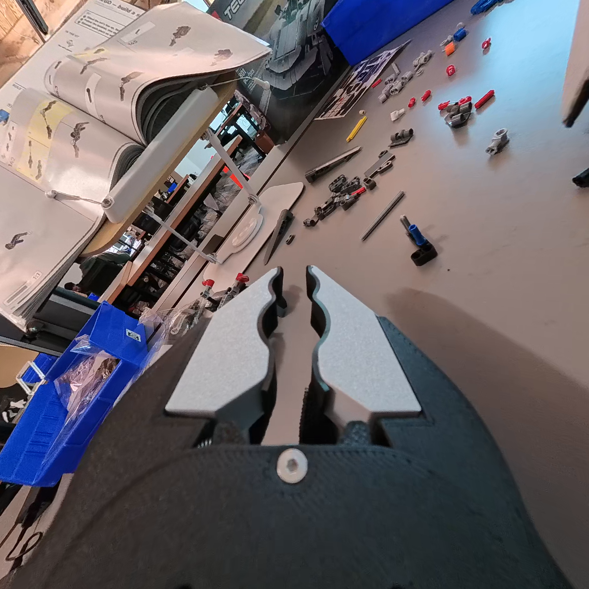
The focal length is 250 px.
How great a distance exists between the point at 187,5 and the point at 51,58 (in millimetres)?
222

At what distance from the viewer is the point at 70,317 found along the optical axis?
0.65m

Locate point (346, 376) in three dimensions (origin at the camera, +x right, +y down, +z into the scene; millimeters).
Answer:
(15, 24, 72)

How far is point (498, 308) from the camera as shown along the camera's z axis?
0.13 m

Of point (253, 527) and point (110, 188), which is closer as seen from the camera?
point (253, 527)

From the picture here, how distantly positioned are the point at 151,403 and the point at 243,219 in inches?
19.05

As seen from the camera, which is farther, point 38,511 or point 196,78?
point 38,511

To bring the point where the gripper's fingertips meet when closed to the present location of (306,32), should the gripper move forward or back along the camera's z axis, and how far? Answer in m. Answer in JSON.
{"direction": "forward", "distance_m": 0.387}

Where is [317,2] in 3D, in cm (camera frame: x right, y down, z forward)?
(4.8, -61.7, 52.2)

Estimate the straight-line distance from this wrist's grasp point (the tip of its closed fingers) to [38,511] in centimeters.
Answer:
65.2

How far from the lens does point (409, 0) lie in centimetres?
40.1

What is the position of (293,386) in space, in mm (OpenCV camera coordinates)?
(-1, 72, 193)

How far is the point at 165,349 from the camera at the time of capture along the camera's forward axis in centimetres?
35.2

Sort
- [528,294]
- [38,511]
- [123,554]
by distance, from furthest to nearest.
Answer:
1. [38,511]
2. [528,294]
3. [123,554]

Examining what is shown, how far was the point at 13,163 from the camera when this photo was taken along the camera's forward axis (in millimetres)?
325

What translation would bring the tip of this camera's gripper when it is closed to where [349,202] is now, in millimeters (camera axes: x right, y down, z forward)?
(59, -84, 116)

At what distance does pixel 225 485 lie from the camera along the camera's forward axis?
1.83 inches

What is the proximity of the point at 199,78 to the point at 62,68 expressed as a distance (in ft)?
0.61

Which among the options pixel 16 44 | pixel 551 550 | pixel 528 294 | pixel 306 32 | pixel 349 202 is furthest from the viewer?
pixel 16 44

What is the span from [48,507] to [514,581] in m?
0.67

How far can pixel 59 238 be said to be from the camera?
0.30 metres

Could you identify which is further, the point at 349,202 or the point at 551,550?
the point at 349,202

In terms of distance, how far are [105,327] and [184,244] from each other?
10.294 feet

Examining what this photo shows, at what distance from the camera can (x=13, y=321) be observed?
0.29 meters

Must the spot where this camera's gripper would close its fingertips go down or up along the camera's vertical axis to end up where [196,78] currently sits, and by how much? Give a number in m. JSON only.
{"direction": "up", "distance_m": 0.247}

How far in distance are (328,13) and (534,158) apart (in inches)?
25.67

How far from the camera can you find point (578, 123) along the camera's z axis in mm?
149
